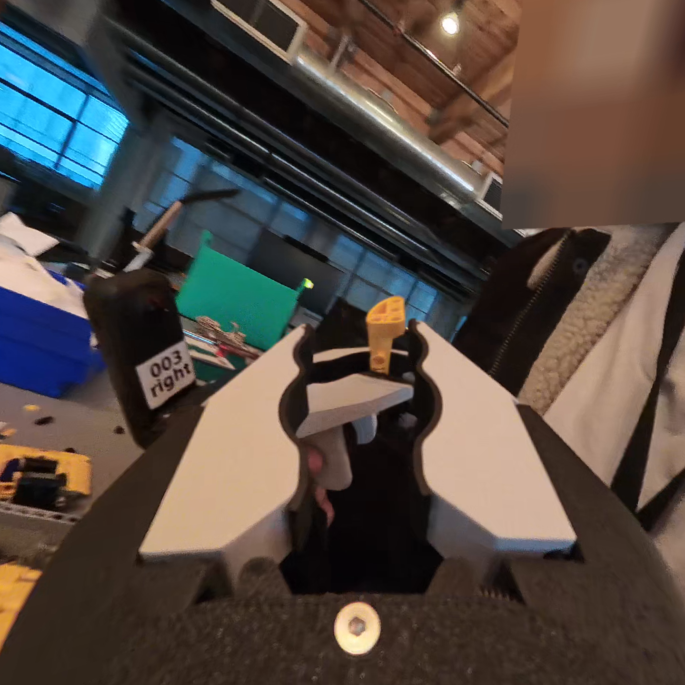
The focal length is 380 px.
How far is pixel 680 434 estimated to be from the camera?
188 mm

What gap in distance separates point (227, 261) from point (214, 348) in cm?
44.2

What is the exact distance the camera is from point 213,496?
0.07m

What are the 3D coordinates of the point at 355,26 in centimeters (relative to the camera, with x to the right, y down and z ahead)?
(11.2, -247.5, 315.1)

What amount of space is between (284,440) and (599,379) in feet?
0.76

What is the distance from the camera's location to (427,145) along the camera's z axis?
3.65 m

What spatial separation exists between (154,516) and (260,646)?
0.03m

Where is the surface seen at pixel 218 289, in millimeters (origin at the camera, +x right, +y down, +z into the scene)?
(-441, -185, 1416)

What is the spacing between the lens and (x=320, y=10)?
3.70 meters

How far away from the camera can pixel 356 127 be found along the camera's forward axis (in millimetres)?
3626

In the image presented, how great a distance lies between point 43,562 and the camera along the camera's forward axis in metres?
0.23

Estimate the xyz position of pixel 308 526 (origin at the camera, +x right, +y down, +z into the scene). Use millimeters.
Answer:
(-7, 38, 78)

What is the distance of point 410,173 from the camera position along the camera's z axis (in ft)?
12.97

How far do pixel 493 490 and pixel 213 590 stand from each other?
0.05m

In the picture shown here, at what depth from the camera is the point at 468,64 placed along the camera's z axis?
3.43 metres

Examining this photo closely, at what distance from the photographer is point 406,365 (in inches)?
7.39
